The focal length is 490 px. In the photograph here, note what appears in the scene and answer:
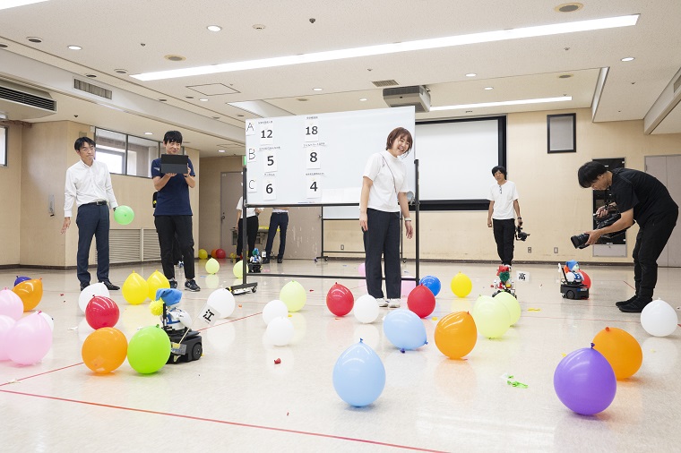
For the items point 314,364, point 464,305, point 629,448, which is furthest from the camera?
point 464,305

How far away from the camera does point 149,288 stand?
4281 millimetres

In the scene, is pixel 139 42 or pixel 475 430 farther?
pixel 139 42

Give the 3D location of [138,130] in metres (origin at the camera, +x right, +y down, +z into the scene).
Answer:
(-4.03, -1.92, 9.84)

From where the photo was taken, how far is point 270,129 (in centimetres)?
500

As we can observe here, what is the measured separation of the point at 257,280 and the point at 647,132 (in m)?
8.00

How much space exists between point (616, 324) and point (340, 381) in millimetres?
2489

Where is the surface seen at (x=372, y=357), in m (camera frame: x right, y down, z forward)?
(0.11, 0.46, 1.72)

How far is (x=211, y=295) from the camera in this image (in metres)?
3.44

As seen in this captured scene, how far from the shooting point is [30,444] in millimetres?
1412

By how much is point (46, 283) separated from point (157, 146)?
17.5 ft

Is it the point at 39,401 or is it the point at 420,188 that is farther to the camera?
the point at 420,188

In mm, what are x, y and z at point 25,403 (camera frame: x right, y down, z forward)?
(-1132, 636, 1773)

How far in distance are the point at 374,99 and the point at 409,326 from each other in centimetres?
715

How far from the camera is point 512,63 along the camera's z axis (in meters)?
6.63

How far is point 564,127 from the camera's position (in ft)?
32.8

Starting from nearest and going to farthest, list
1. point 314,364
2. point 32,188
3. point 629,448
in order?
1. point 629,448
2. point 314,364
3. point 32,188

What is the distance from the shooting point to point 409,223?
13.6 feet

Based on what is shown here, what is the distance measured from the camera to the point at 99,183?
5242 millimetres

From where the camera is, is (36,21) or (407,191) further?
(36,21)

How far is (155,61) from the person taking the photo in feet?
21.5

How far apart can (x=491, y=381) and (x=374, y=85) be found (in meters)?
6.40

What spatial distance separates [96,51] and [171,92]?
193 cm
